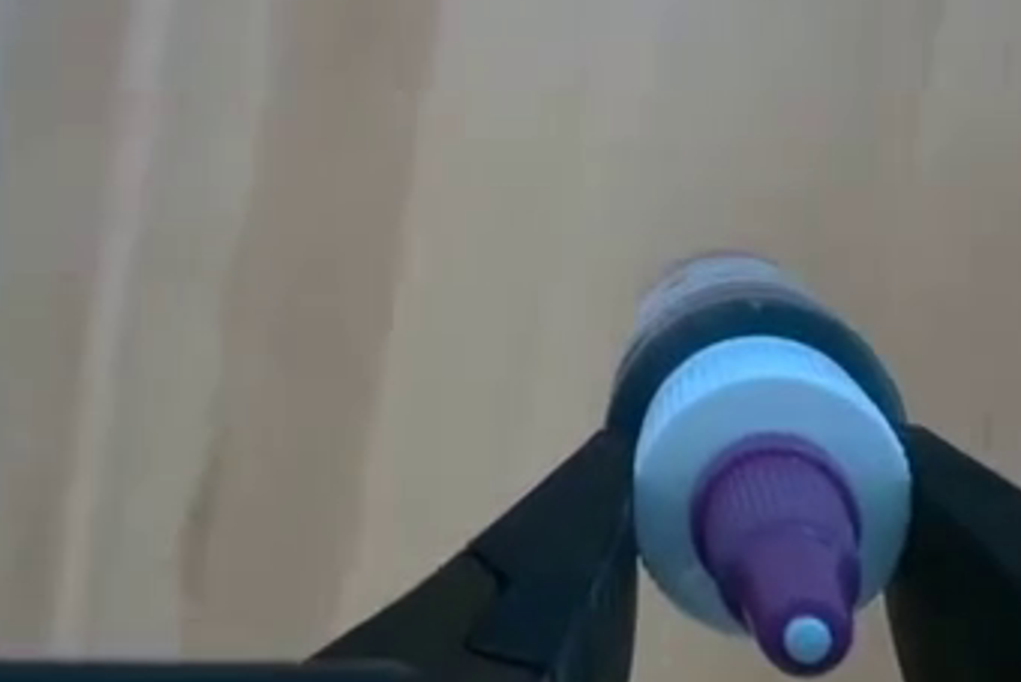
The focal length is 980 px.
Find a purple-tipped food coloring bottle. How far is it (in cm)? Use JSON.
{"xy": [767, 470], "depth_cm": 8.9}
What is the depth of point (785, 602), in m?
0.079
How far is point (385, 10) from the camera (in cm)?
27.7
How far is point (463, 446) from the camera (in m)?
0.284
